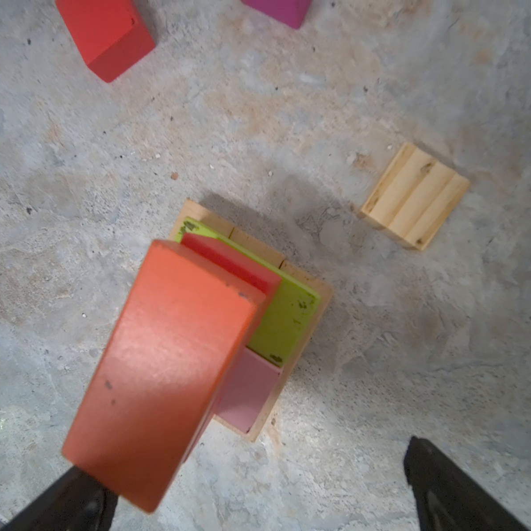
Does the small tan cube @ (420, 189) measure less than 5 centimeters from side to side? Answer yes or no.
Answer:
yes
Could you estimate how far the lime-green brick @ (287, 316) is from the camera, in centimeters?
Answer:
11.3
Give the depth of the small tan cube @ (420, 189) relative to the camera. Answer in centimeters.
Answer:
11.7
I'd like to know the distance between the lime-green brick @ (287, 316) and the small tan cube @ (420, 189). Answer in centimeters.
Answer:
7.1
